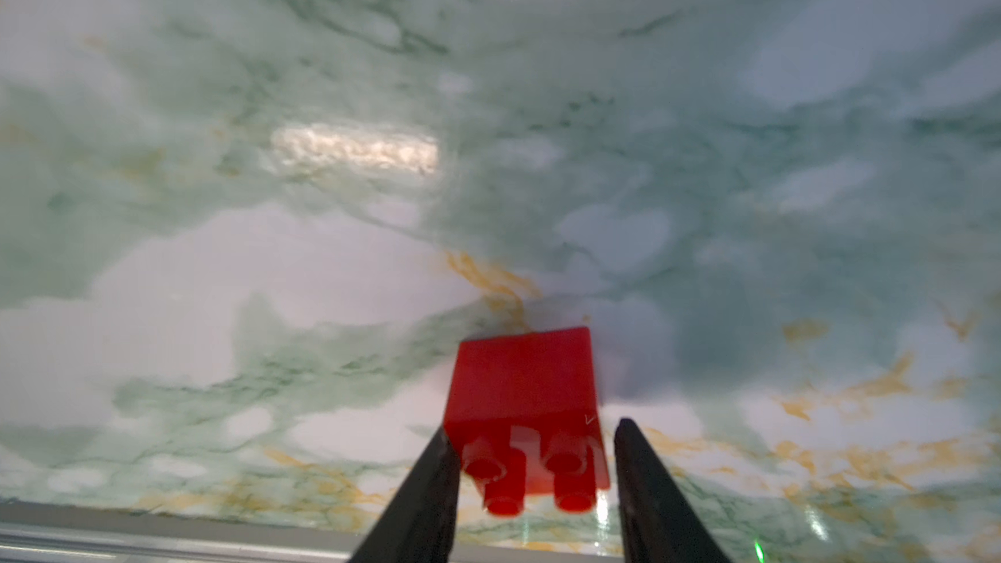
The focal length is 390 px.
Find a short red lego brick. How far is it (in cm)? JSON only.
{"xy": [523, 428], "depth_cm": 7.4}
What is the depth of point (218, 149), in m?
0.068
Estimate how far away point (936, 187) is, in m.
0.069
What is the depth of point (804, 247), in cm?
7.6
